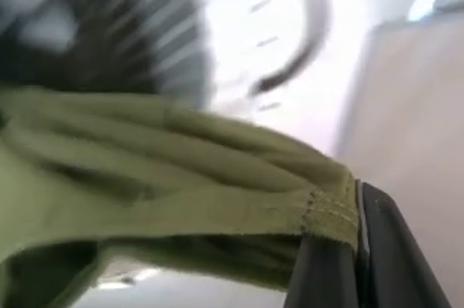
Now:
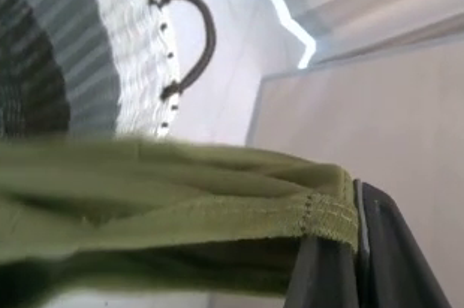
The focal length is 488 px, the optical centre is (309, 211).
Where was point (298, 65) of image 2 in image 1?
[409, 16]
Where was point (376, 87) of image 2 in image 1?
out of view
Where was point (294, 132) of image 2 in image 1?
[401, 98]
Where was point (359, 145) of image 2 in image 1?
out of view
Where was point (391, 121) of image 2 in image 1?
out of view
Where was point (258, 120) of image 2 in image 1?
[362, 79]
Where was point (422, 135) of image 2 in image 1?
out of view
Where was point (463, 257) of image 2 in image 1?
out of view
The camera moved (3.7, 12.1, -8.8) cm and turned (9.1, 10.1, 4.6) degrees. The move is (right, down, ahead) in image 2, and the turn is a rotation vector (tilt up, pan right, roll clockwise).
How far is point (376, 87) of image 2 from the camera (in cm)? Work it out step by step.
Match in image 1: out of view, so can't triangulate
Depth ≈ 123.3 cm
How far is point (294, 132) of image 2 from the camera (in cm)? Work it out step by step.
Match in image 1: (401, 98)
Lens distortion: small
Without the rotation = (401, 98) rotated by (-9.1, -10.1, -4.6) degrees = (307, 175)
Parallax in y = 175 - 132 = 43 px
Pixels from centre = 175 - 211 = -36 px
Depth = (focal length × move down - pixels from centre × move ahead) / parallax = (488 × 12.1 - (-36) × (-8.8)) / 43 = (5904.8 - 316.8) / 43 = 5588 / 43 = 130.0 cm
